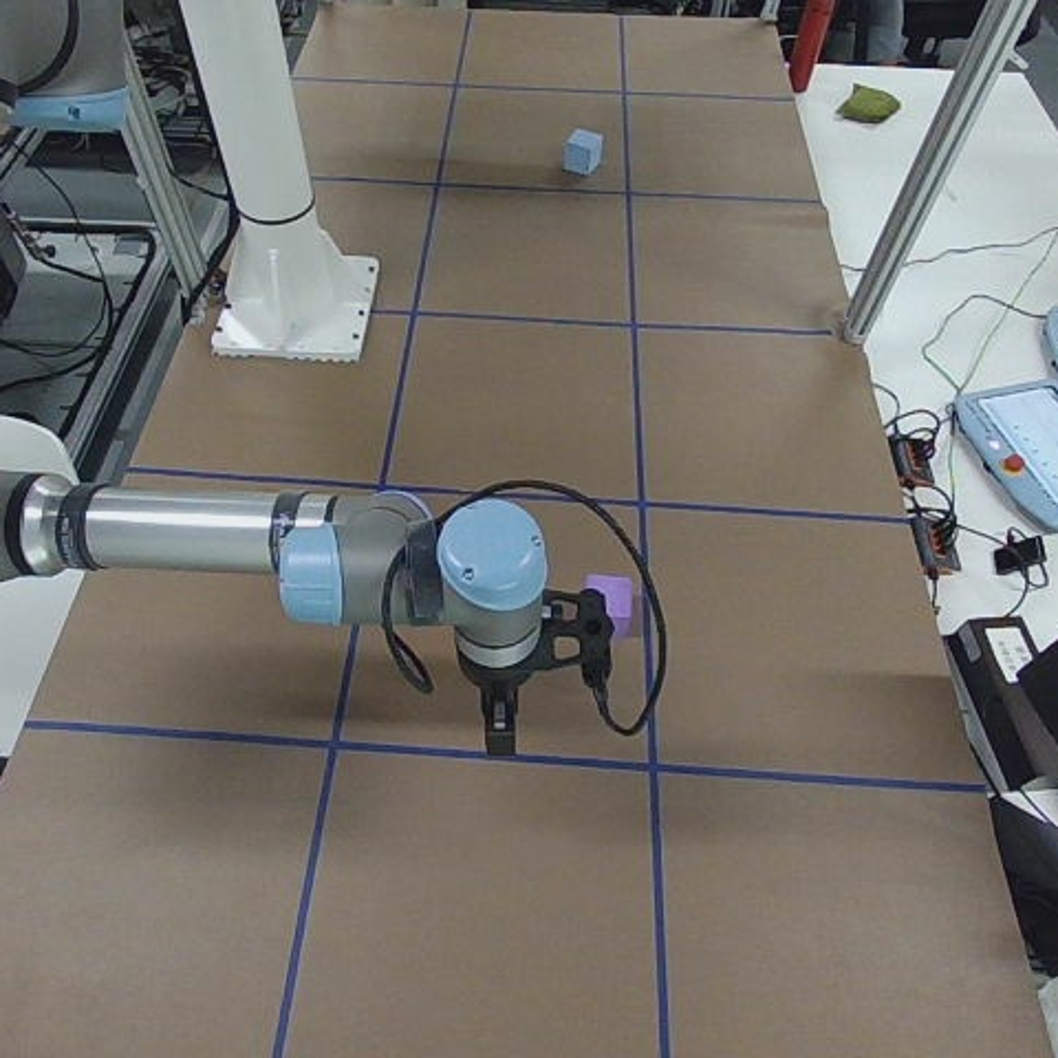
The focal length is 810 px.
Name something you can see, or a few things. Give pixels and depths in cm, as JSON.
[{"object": "green bean bag", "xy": [869, 104], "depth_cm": 203.6}, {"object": "aluminium frame post", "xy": [995, 38], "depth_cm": 101.7}]
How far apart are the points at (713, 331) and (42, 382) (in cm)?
191.1
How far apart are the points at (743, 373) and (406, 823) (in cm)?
91.6
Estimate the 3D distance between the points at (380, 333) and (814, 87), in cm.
148.5
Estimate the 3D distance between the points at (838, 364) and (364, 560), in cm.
110.9
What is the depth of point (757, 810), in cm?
97.5
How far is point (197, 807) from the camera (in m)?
0.98
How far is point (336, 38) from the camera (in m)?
2.07
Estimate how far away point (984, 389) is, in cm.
149.0
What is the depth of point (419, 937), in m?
0.89
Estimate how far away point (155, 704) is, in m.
1.05
